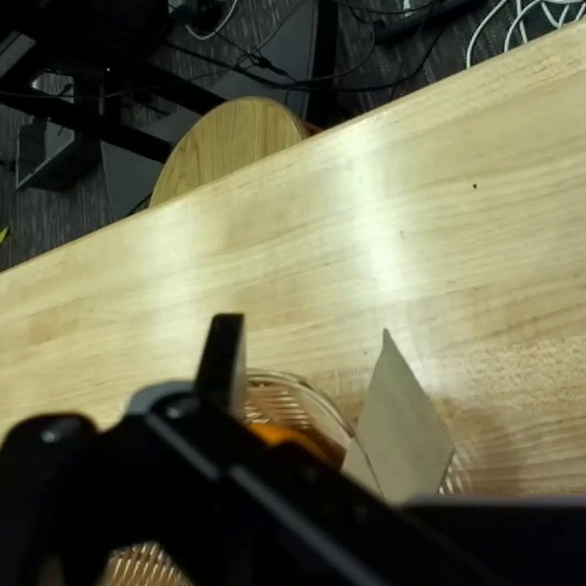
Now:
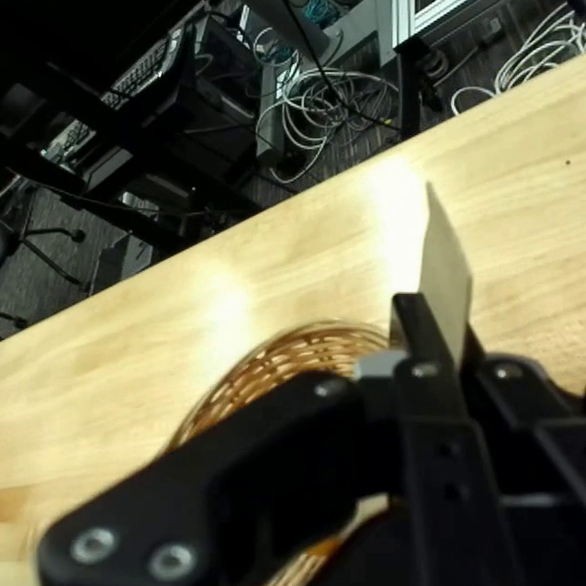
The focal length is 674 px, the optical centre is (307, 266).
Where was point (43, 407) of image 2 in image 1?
[5, 374]
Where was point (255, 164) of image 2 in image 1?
[168, 23]
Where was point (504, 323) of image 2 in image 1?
[424, 344]
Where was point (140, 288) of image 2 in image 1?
[79, 258]
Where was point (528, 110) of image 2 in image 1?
[438, 120]
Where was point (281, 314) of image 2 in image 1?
[221, 306]
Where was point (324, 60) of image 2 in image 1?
out of view
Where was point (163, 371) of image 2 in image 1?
[118, 351]
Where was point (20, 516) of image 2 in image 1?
hidden
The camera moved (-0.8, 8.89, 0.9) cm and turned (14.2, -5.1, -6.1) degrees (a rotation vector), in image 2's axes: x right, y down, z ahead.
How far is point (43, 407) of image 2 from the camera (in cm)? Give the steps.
Same point in image 1: (5, 374)
Lens distortion: small
Corrected for the turn = (5, 374) rotated by (-14.2, 5.1, 6.1) degrees = (38, 517)
Shift in y = 517 - 407 = 110 px
Pixels from centre = 517 - 266 = 251 px
Depth = (focal length · move down - pixels from centre · move ahead) / shift = (674 · 8.89 - 251 · 0.9) / 110 = (5991.86 - 225.9) / 110 = 5765.96 / 110 = 52.4 cm
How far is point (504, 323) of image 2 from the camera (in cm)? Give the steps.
Same point in image 1: (424, 344)
Lens distortion: small
Corrected for the turn = (424, 344) rotated by (-14.2, 5.1, 6.1) degrees = (478, 542)
Shift in y = 542 - 323 = 219 px
Pixels from centre = 542 - 266 = 276 px
Depth = (focal length · move down - pixels from centre · move ahead) / shift = (674 · 8.89 - 276 · 0.9) / 219 = (5991.86 - 248.4) / 219 = 5743.46 / 219 = 26.2 cm
